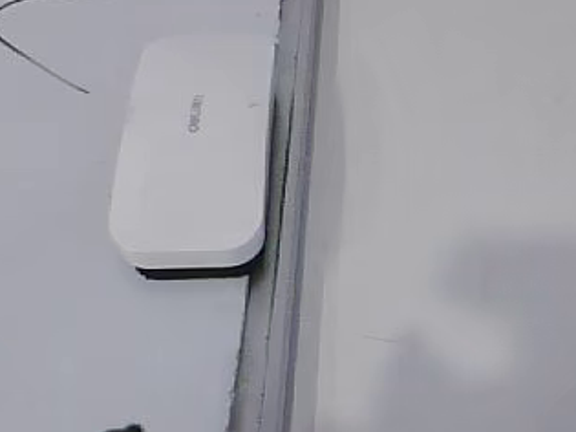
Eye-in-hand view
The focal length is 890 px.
<question>What gripper opening do I need for the white oblong plastic eraser?
A) 0.018 m
B) 0.033 m
C) 0.009 m
D) 0.061 m</question>
<answer>D) 0.061 m</answer>
